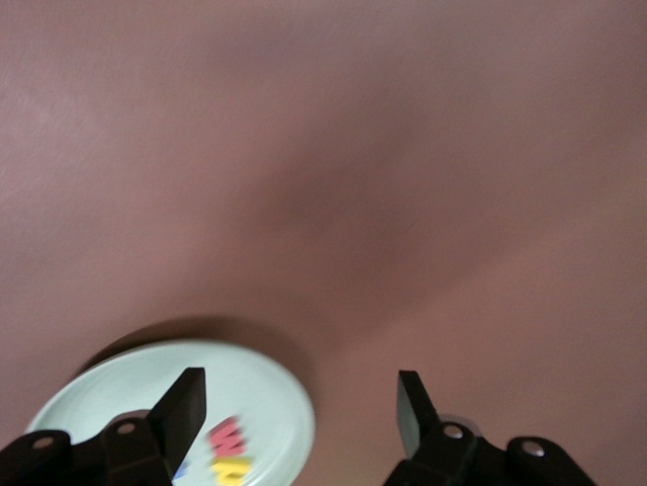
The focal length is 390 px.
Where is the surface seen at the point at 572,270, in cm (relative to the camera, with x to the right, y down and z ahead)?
(23.9, 2.3, 37.8)

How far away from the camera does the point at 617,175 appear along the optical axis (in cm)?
34.9

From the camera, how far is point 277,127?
24.6 cm

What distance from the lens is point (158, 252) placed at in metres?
0.252

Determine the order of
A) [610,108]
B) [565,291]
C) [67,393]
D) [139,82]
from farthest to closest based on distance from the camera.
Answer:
[565,291]
[610,108]
[67,393]
[139,82]

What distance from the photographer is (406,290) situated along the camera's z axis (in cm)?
32.4

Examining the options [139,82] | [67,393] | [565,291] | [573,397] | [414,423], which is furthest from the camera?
[573,397]

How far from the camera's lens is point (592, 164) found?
336 mm

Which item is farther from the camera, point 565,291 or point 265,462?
point 565,291

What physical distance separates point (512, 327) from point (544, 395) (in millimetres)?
123

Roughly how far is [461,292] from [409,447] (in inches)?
9.19

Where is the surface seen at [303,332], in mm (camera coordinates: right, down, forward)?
(-18, 67, 308)

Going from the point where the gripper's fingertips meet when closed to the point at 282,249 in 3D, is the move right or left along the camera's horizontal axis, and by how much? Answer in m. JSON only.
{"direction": "left", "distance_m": 0.021}

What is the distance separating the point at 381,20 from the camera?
9.50 inches

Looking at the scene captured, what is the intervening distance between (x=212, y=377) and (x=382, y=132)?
0.711ft

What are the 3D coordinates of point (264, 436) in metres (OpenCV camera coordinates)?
(-0.053, 0.160, 0.329)

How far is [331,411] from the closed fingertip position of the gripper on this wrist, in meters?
0.203

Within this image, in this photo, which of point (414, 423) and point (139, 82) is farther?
point (139, 82)

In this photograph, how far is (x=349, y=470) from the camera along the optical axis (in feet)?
1.265

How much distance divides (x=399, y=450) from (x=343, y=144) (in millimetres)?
313

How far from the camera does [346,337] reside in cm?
32.3

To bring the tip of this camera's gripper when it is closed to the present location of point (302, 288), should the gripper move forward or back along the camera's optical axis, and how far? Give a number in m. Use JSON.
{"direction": "forward", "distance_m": 0.129}

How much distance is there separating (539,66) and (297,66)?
0.182 m

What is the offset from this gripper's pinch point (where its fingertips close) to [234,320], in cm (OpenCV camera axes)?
(-5.7, -0.9, 12.2)

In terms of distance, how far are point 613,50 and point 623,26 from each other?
0.052 feet

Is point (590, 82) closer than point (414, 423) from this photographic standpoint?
No

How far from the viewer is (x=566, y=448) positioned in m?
0.496
